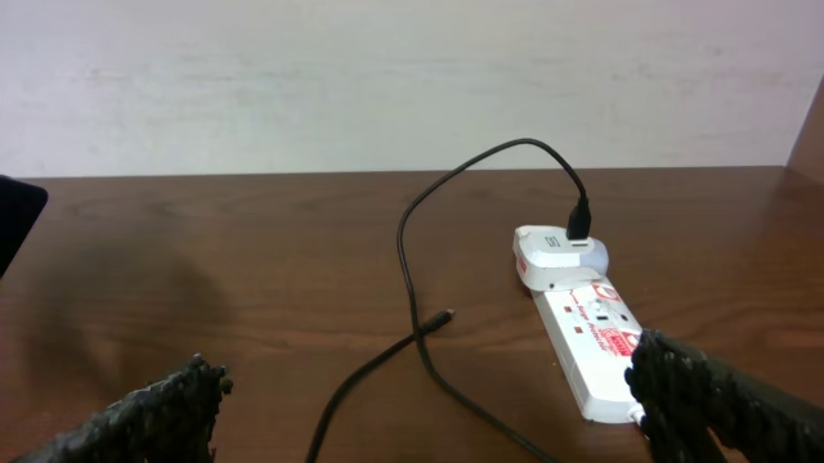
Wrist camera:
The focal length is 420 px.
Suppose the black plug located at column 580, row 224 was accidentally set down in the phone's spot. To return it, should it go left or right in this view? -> right
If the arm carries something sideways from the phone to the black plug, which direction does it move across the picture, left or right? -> right
